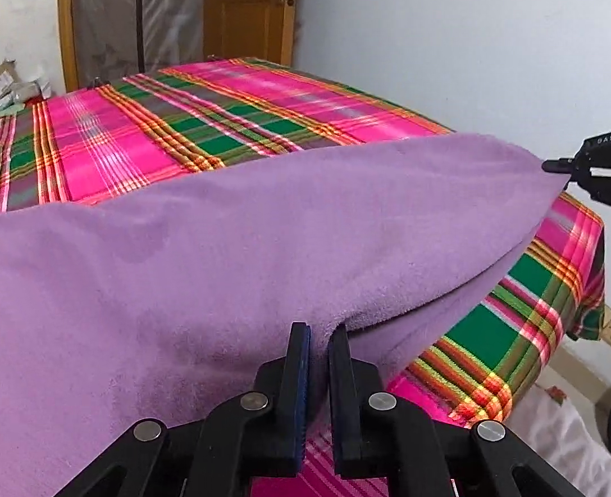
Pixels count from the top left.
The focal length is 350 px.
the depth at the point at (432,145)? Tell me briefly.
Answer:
Its depth is about 30.2cm.
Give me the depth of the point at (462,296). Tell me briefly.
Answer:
About 17.4cm.
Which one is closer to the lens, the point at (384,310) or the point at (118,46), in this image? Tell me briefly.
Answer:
That's the point at (384,310).
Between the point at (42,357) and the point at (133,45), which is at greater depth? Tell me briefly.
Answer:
The point at (133,45) is the farther one.
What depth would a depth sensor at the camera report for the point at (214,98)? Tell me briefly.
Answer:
The depth is 43.7cm.
